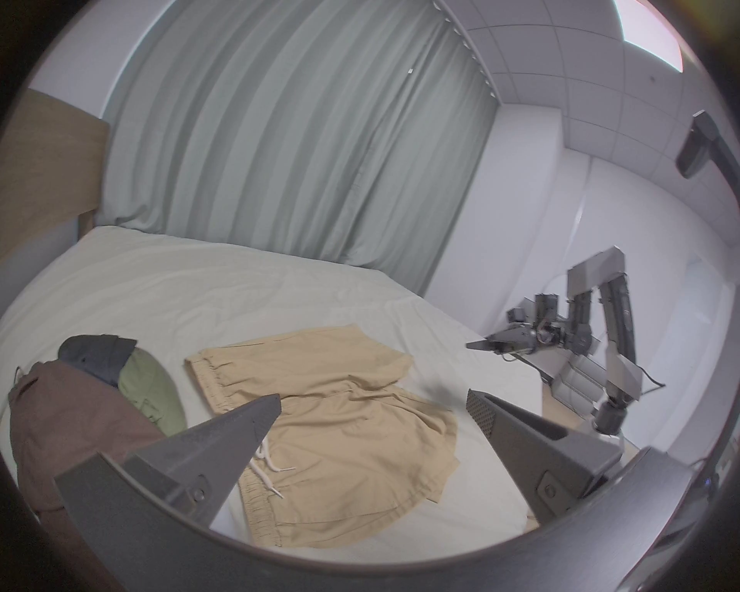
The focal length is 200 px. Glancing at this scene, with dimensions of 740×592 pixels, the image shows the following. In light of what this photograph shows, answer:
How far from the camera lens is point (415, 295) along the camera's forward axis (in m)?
1.457

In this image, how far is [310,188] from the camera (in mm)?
1082

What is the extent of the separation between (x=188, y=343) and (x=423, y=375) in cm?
55.9

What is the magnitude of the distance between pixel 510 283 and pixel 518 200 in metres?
0.902

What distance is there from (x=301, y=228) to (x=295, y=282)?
567 mm

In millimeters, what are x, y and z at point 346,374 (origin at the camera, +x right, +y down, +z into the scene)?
(-41, 140, 344)

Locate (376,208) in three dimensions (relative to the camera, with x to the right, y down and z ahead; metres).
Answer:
(0.052, -0.656, 1.418)

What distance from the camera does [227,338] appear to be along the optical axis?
363 millimetres

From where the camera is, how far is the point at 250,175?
2.776 feet

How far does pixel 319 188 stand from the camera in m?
1.123

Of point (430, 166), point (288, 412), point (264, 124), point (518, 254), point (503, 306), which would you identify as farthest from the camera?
point (503, 306)

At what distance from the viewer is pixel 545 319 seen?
340 mm

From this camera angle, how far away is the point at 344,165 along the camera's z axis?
112.5 cm

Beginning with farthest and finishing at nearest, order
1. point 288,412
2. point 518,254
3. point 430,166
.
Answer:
point 518,254, point 430,166, point 288,412

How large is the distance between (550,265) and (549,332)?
2391mm

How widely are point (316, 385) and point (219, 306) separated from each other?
350 millimetres

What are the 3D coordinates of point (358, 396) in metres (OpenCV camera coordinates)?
(-0.021, 0.190, 0.355)

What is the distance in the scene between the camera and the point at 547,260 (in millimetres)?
1880

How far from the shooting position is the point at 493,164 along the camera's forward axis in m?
1.743

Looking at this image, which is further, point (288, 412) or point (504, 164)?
point (504, 164)

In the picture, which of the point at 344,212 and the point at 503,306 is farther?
the point at 503,306

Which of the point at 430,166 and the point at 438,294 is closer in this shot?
the point at 430,166

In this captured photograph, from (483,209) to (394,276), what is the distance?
1.247 meters
